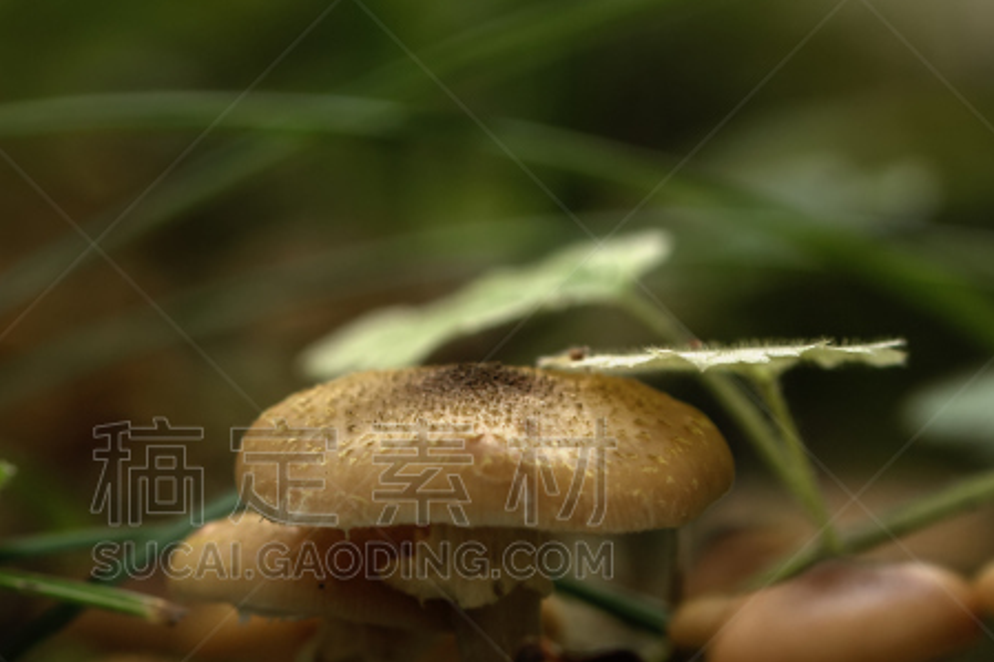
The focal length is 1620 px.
<question>Estimate the distance between the camera and the speckled mushroom cap at pixel (485, 450). Round it.</question>
<answer>roughly 21 cm</answer>
<question>Can you tell how far the spot at (784, 627) is from the camera? Round it.</question>
<answer>roughly 18 cm</answer>
<question>What is the direct line distance between the spot at (784, 627) and the speckled mushroom cap at pixel (485, 450)? Round it.</question>
<answer>roughly 4 cm</answer>
<question>Where along the depth axis is the spot at (501, 454), counting from the camera? Round it.</question>
<answer>roughly 21 cm</answer>
<question>how far is the spot at (558, 441) from the spot at (501, 454) in real life
Round it.</question>
<answer>roughly 1 cm</answer>
